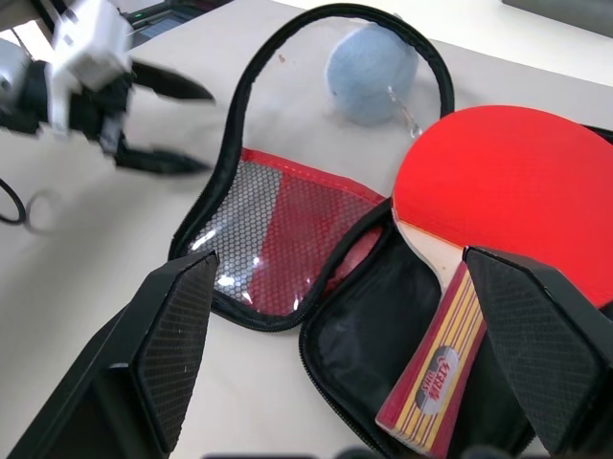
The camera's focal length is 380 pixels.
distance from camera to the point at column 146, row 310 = 0.069 m
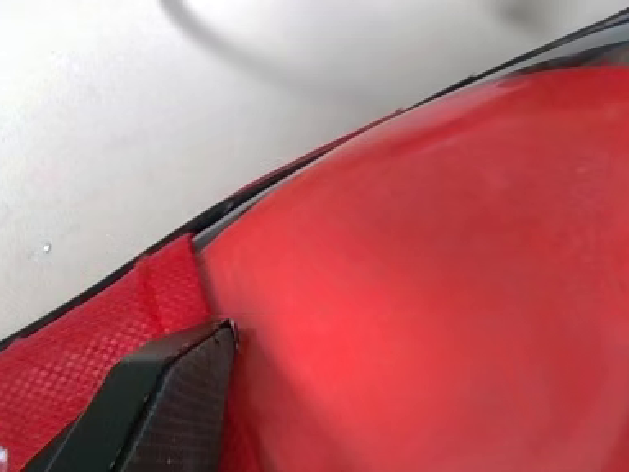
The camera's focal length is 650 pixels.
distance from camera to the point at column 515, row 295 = 0.102 m
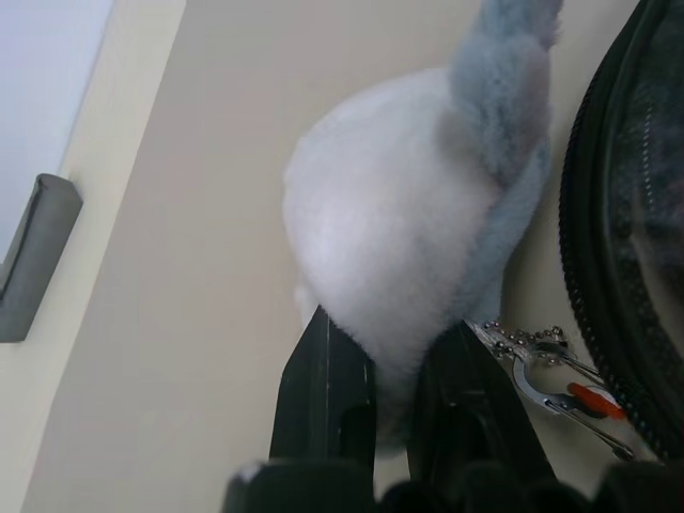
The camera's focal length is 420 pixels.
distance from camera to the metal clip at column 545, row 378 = 0.091 m
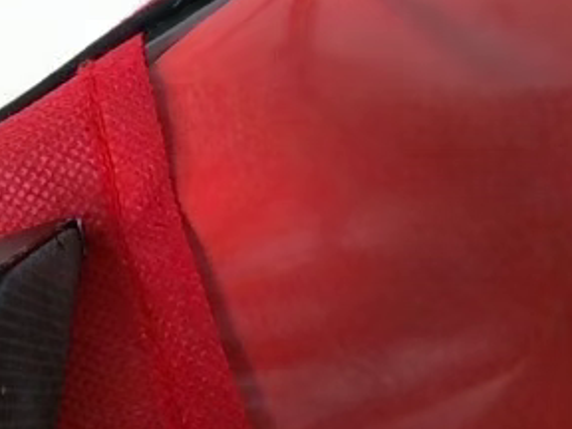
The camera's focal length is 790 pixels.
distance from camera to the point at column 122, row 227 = 0.103 m
